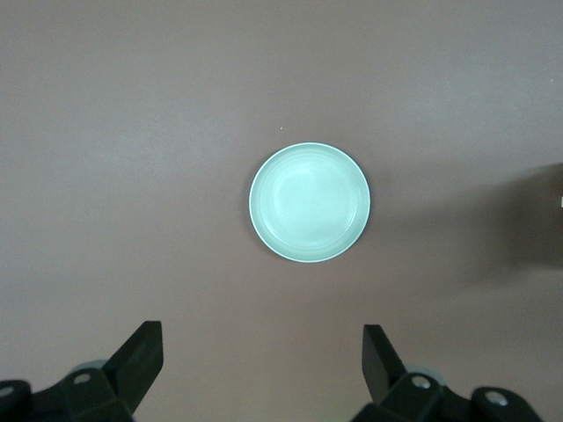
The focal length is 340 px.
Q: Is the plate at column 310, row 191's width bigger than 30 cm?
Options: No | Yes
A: No
